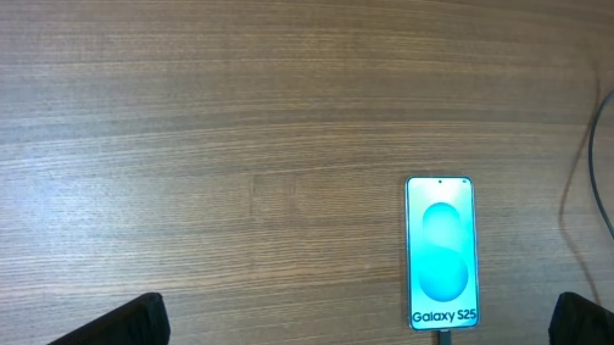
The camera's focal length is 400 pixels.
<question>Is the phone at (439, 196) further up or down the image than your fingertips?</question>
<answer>Up.</answer>
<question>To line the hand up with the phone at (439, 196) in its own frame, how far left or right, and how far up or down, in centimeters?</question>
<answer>7.6 cm right and 12.0 cm down.</answer>
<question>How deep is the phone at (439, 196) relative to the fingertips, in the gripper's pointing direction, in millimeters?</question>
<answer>272 mm.</answer>
